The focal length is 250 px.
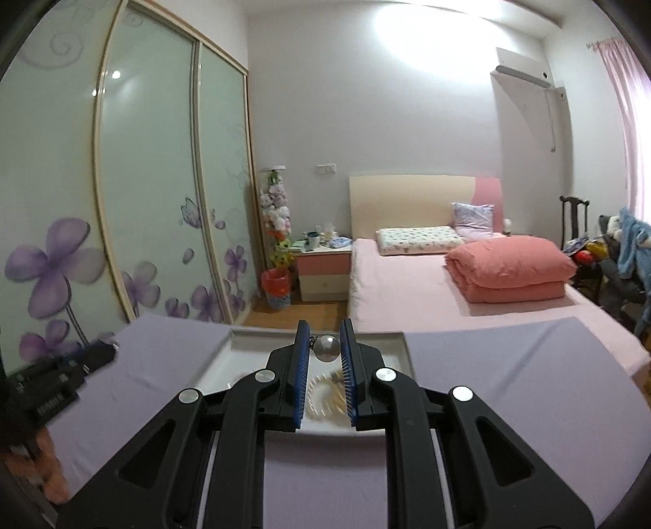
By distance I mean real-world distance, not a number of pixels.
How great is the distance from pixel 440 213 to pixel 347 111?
1.23m

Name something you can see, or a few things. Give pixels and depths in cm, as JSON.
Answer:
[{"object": "tabletop", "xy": [509, 387], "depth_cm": 27.2}, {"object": "small silver ball-like pendant", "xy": [326, 349], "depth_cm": 11.8}]

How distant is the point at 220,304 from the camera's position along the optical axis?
5.494ft

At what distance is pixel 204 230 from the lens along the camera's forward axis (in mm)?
1508

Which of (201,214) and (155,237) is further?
(201,214)

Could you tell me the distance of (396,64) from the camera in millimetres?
1705

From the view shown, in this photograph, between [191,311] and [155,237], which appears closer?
[155,237]

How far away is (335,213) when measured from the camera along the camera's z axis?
7.350 feet

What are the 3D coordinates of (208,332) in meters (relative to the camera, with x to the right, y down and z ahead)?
(-0.263, 0.154, 0.508)

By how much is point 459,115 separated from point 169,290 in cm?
264.0

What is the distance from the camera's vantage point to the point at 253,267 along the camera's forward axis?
2.23 meters

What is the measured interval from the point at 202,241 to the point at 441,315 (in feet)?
4.75

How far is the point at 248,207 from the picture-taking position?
2.13 m

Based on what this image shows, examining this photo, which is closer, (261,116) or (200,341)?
(200,341)

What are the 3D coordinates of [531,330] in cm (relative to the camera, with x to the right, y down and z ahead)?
(42.9, 13.8, 37.7)

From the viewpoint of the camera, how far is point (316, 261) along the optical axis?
204.6 centimetres

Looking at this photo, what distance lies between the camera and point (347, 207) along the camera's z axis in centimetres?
221.1

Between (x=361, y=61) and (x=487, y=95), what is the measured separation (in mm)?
1265
